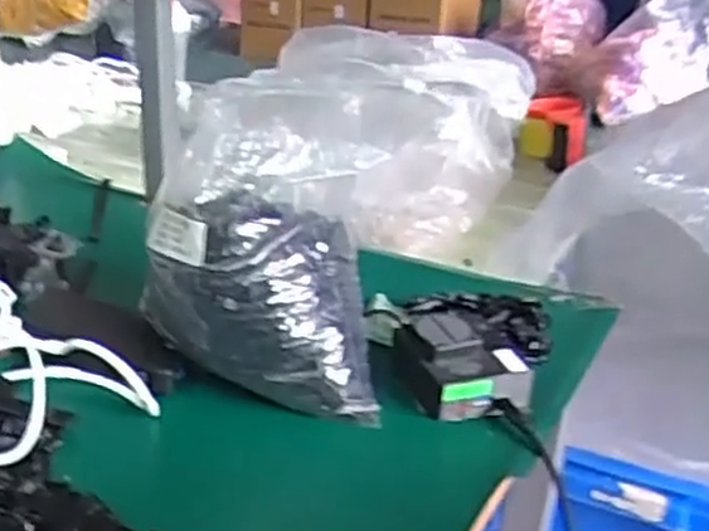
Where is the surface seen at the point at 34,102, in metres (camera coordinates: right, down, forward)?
(-0.597, -0.309, 1.582)

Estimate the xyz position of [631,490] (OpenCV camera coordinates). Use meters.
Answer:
(0.250, 0.212, 0.914)

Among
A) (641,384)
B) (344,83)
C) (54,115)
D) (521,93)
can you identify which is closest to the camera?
(344,83)

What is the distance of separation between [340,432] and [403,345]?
0.091 m

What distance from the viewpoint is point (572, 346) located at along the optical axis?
2.423 feet

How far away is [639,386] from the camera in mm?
1040

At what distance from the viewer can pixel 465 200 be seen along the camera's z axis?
1.108m

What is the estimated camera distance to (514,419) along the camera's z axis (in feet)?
2.083

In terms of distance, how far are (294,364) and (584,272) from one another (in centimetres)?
56.9

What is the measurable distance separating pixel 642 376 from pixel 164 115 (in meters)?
0.591

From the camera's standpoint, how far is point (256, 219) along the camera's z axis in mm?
585

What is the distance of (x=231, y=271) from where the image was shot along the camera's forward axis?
58.0cm

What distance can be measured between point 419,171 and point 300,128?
396 millimetres

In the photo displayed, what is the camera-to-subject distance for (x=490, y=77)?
3.908 feet

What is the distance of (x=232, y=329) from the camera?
601 millimetres

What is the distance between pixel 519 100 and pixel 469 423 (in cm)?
68.0

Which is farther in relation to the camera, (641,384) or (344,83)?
(641,384)

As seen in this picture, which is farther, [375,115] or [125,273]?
[125,273]

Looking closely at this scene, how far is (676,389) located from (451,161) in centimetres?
34.6

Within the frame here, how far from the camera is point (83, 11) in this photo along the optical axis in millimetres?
1033

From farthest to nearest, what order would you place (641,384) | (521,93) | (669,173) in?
(521,93) > (641,384) > (669,173)

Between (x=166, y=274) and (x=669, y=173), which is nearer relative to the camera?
(x=166, y=274)

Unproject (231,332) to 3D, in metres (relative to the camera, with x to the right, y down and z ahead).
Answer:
(-0.085, 0.046, 0.603)
